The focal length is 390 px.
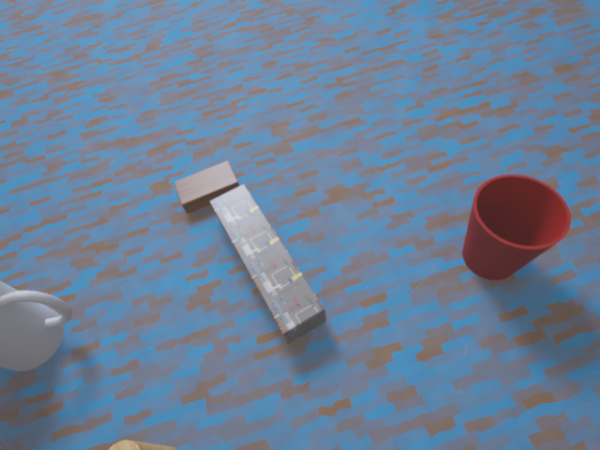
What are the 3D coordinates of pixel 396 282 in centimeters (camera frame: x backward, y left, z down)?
(-43.0, -10.5, 6.3)

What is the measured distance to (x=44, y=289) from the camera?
1.540 ft

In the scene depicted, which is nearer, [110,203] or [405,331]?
[405,331]

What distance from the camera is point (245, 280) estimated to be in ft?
1.473

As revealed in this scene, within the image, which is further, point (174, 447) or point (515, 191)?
point (515, 191)

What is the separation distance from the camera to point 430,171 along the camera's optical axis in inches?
19.92

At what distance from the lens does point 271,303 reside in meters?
0.391

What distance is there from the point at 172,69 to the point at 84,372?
499 millimetres

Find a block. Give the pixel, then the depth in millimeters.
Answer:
[205,187], 501 millimeters

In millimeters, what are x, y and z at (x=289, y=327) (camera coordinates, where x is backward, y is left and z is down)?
(-376, 10, 98)

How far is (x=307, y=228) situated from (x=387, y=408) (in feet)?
0.703

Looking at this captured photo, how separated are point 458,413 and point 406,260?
0.160 metres

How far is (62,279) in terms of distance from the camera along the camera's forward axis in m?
0.474

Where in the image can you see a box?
(269, 264)

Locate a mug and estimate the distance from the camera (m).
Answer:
(29, 327), 0.388 m

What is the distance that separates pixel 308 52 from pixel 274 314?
0.475m

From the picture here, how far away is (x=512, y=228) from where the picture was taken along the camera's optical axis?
1.385 feet

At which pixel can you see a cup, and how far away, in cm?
[515,222], 41.6 cm

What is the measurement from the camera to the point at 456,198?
480 millimetres

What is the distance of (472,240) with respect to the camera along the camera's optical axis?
0.388 m

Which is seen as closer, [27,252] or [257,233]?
[257,233]
